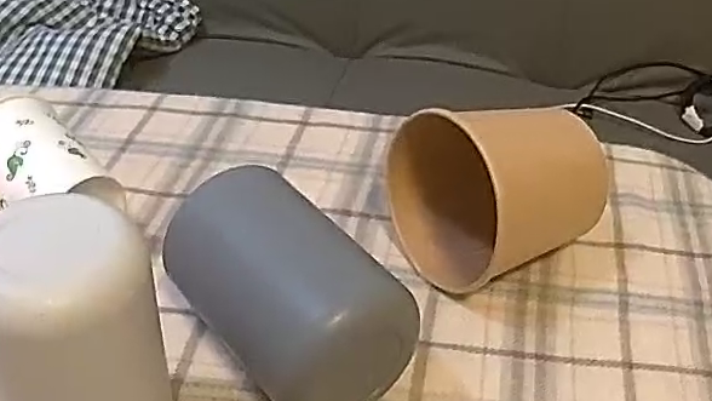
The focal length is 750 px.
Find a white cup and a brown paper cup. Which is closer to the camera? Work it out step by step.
White cup: pixel (12, 155), depth ≈ 36.7 cm
Brown paper cup: pixel (497, 188), depth ≈ 31.0 cm
Depths: 31.0 < 36.7
Closer to the camera: brown paper cup
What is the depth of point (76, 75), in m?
0.888
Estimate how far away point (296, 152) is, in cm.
46.7
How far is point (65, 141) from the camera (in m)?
0.377
